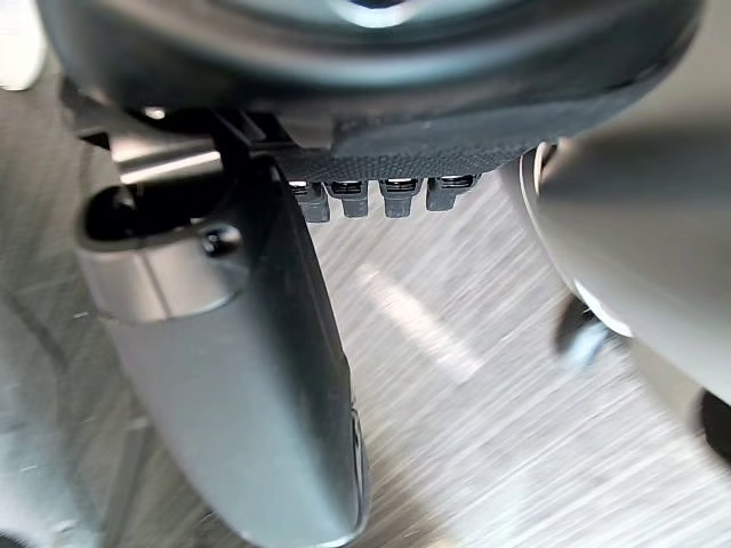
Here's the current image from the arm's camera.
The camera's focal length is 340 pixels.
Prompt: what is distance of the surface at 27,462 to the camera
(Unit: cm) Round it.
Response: Looks like 101cm.

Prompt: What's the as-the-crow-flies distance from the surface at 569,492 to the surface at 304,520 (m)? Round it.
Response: Roughly 0.76m.

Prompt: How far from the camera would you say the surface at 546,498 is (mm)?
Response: 655mm, roughly.

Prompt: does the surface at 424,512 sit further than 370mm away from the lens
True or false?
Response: True

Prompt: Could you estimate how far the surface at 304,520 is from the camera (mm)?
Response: 78mm or so.

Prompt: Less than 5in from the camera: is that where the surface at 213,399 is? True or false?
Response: True

